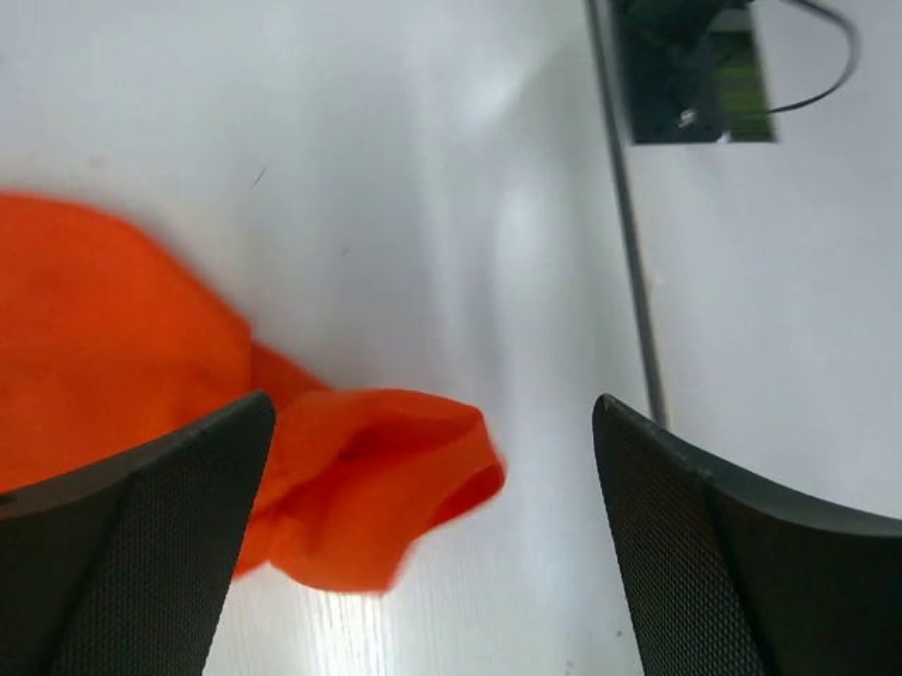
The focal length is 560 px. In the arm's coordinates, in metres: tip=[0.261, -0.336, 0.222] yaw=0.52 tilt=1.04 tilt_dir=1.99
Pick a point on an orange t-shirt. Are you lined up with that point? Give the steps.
Orange t-shirt: pixel (120, 351)
Going straight down, the gripper lands at: (394, 416)
Gap right in the picture ≈ -0.158 m
Gap up in the picture ≈ 0.035 m
Picture right, in the arm's axes = (cos(yaw), sin(yaw)) = (cos(0.52), sin(0.52)) = (0.868, 0.497)
Picture up, in the arm's axes = (-sin(yaw), cos(yaw)) = (-0.497, 0.868)
Move = gap right · picture right + gap up · picture up = -0.158 · (0.868, 0.497) + 0.035 · (-0.497, 0.868) = (-0.155, -0.048) m
Target = tip + move = (0.261, -0.336) + (-0.155, -0.048) = (0.106, -0.384) m
Distance to move = √((-0.155)² + (-0.048)²) = 0.162 m
Lined up (within 0.02 m)? 0.162 ≥ 0.02, so no
